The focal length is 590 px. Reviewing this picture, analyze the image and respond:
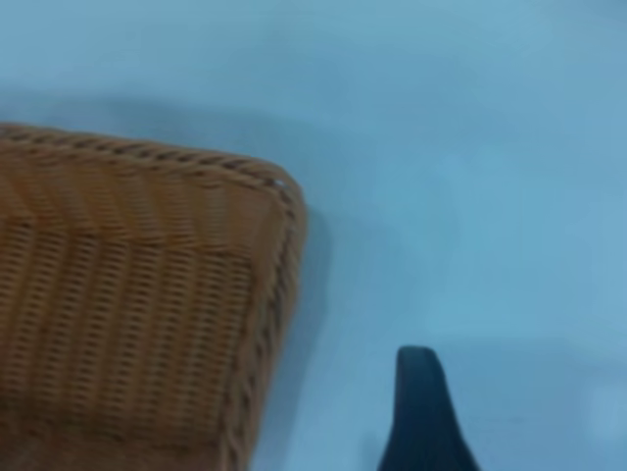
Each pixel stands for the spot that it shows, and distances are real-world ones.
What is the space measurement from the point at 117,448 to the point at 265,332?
133mm

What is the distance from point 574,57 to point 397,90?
115 mm

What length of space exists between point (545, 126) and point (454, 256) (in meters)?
0.103

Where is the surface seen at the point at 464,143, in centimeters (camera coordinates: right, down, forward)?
(10.2, -6.3, 39.2)

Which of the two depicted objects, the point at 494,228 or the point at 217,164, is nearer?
the point at 217,164

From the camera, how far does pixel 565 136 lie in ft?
1.253

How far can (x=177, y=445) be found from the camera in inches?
14.03

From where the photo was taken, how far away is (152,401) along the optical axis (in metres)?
0.370

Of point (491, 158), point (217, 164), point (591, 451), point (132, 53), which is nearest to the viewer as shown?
point (217, 164)

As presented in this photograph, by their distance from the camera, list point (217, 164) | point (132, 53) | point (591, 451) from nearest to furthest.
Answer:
point (217, 164), point (591, 451), point (132, 53)

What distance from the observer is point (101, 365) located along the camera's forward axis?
1.246 ft

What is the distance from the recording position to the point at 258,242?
1.193 feet

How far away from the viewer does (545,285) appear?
365 millimetres

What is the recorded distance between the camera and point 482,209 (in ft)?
1.249

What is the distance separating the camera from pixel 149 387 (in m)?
0.372

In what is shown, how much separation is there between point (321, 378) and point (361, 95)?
0.191 metres

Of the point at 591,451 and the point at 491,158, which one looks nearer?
the point at 591,451

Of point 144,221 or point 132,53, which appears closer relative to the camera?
point 144,221

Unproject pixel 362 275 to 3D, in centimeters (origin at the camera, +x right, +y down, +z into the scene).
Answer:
(3.5, 2.2, 38.3)

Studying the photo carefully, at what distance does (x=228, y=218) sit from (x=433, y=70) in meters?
0.174

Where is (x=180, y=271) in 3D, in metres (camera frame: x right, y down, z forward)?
(-0.083, 0.020, 0.386)

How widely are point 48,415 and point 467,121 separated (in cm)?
32.6

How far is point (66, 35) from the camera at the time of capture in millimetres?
456
